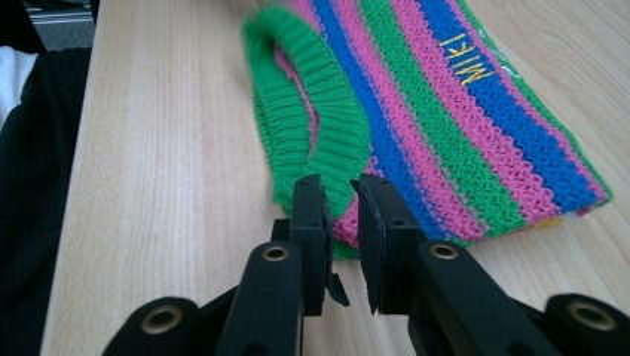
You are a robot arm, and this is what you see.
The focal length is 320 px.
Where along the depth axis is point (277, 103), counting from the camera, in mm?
160
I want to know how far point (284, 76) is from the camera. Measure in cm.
16.9
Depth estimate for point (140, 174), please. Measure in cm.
14.3
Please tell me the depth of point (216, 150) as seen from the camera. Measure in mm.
152
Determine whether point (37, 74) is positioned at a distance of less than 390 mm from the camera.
yes
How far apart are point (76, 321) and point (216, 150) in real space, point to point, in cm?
8.4
